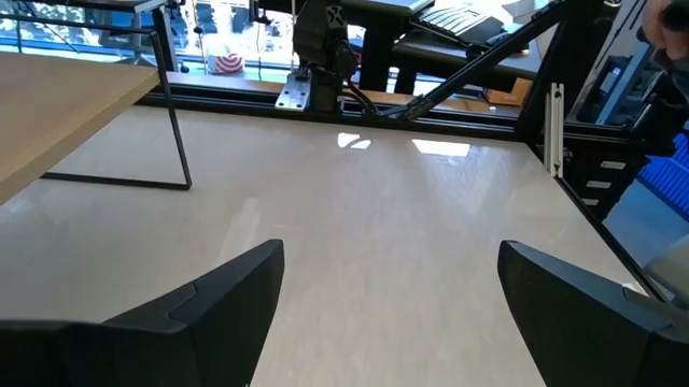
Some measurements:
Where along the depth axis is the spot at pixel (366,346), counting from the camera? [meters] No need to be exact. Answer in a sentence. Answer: Along the camera's viewing axis, the spot at pixel (366,346) is 0.28 m out.
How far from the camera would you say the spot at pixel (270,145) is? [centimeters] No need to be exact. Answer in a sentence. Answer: The spot at pixel (270,145) is at a depth of 52 cm.
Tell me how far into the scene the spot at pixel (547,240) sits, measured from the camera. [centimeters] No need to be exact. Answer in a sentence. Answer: The estimated depth of the spot at pixel (547,240) from the camera is 42 cm.
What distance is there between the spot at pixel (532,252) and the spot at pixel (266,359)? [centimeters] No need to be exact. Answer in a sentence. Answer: From the spot at pixel (532,252) to the spot at pixel (266,359) it is 24 cm.
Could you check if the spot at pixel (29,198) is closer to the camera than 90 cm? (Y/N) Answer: Y
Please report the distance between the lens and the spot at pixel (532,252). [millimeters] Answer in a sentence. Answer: The spot at pixel (532,252) has a depth from the camera of 91 mm.
